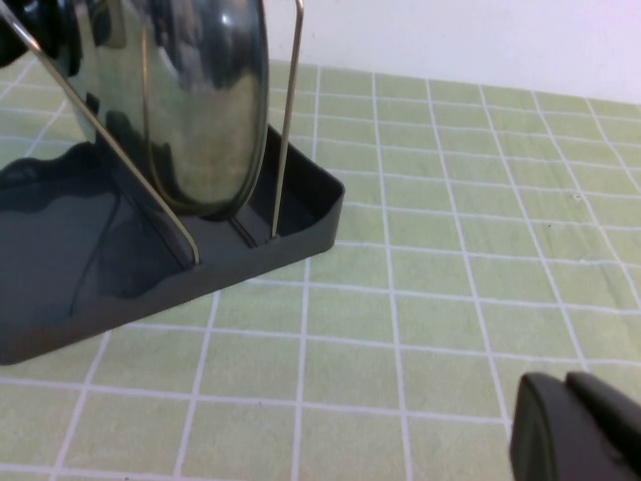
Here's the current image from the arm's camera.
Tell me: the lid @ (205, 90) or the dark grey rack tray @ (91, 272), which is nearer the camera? I'd say the lid.
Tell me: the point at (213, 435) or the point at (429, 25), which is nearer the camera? I'd say the point at (213, 435).
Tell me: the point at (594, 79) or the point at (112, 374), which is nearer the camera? I'd say the point at (112, 374).
